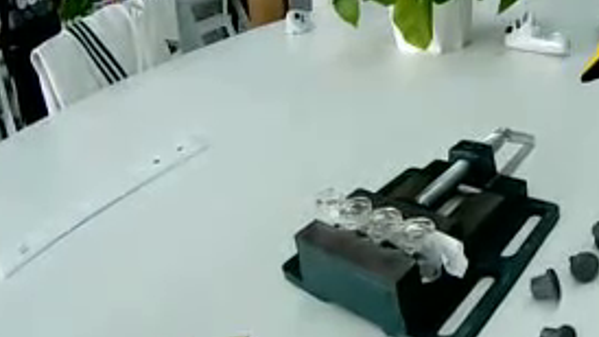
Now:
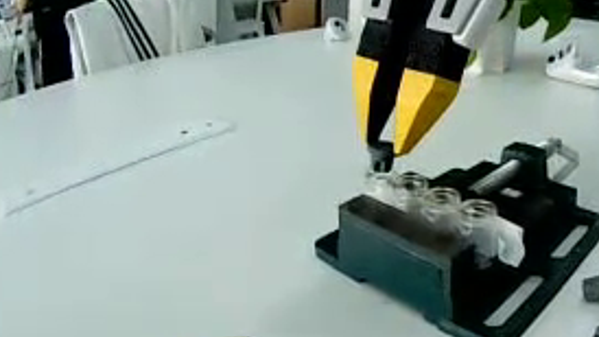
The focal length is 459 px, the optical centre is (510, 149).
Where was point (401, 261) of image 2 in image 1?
[354, 283]
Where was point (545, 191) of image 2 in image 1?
[494, 187]
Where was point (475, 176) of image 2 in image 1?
[427, 179]
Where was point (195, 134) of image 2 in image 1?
[168, 161]
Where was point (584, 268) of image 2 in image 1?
[534, 264]
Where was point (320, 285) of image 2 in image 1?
[291, 308]
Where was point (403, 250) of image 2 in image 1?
[354, 275]
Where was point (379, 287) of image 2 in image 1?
[342, 305]
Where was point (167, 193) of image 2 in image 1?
[147, 230]
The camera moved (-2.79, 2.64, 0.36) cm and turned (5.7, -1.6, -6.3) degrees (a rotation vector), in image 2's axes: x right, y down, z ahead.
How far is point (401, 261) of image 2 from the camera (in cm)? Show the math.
Match in image 1: (354, 283)
Lens distortion: too large to triangulate
Depth ≈ 19.5 cm
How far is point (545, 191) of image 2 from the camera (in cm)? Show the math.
Match in image 1: (494, 187)
Lens distortion: small
With the camera's turn undone = (494, 187) rotated by (-5.7, 1.6, 6.3) degrees = (500, 232)
Shift in x = 500 - 545 = -45 px
Pixels from centre = 500 - 510 = -10 px
Depth = (focal length * move right - pixels from centre * move ahead) / shift = (459 * (-2.79) - (-10) * 0.36) / (-45) = (-1280.61 - (-3.6)) / (-45) = -1277.01 / (-45) = 28.4 cm
